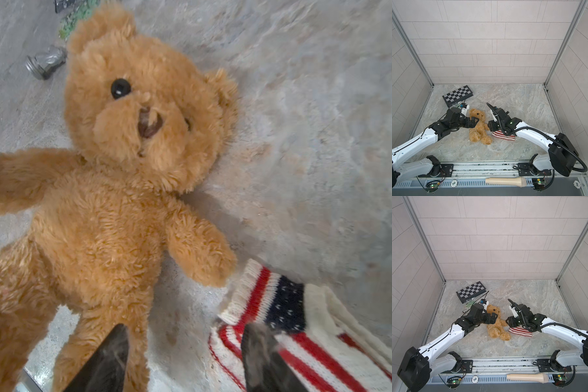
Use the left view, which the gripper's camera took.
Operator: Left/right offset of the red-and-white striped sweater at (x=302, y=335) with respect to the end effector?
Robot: Best guess: 8.7 centimetres to the right.
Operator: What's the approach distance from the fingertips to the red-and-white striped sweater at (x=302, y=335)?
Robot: The red-and-white striped sweater at (x=302, y=335): 3.8 centimetres.
